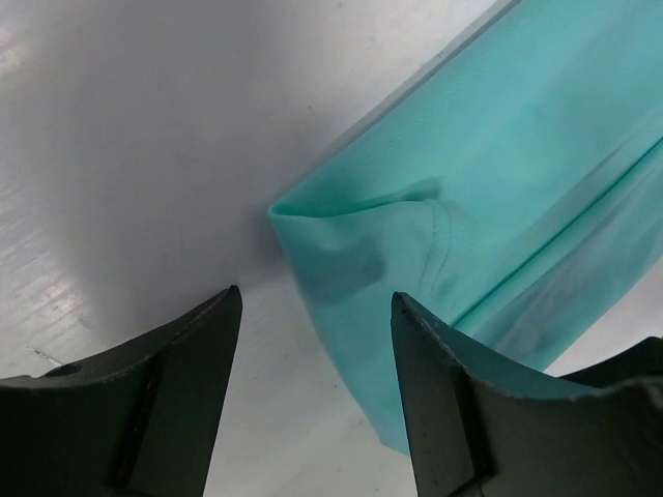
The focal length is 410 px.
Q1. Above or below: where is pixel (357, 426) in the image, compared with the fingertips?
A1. Pixel (357, 426) appears below the fingertips in the image.

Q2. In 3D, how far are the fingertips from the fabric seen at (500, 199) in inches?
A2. The distance from the fingertips to the fabric is 4.1 in.

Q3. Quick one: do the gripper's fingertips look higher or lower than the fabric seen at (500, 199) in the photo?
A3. The gripper's fingertips are lower in the photo.

